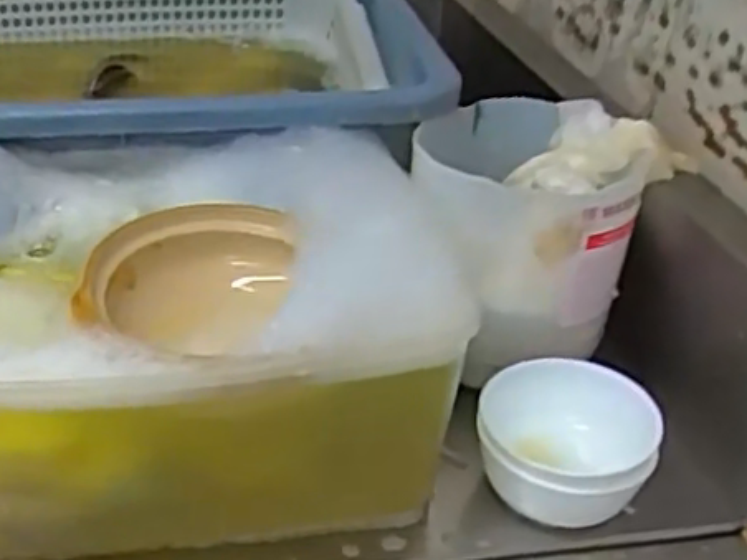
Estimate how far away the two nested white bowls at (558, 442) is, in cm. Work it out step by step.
Endpoints: (478, 435), (663, 435)
Physical span ~ 11.8 cm
Apparent span = 663 - 478 = 185 px
Focal length ~ 960 px
Distance from the camera = focal length * physical span / apparent span = 960 * 11.8 / 185 = 61.2 cm
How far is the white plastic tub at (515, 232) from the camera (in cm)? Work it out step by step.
Endpoints: (479, 100), (479, 387)
Physical span ~ 20.9 cm
Apparent span = 387 - 100 = 287 px
Distance from the camera = focal length * physical span / apparent span = 960 * 20.9 / 287 = 69.9 cm
